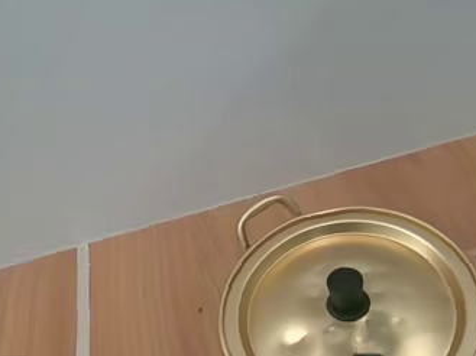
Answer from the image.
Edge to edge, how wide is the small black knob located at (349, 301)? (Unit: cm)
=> Approximately 2.3 cm.
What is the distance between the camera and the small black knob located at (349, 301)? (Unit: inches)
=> Approximately 13.7 in.
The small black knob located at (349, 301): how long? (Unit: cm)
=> Approximately 3.3 cm.
